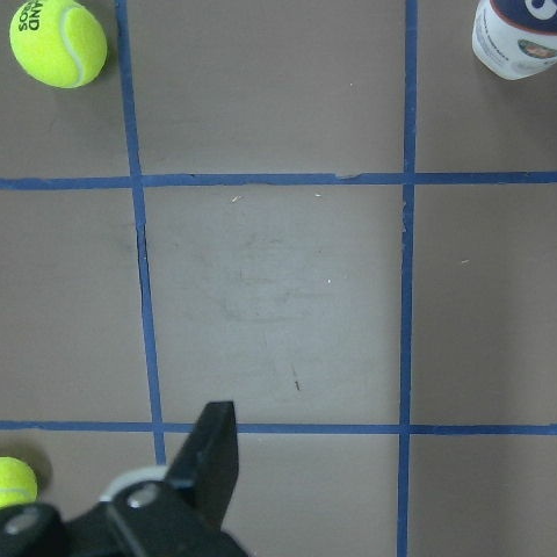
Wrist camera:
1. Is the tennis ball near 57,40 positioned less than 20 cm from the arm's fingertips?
No
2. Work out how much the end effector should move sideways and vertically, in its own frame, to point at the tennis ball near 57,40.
Left 24.1 cm and up 16.0 cm
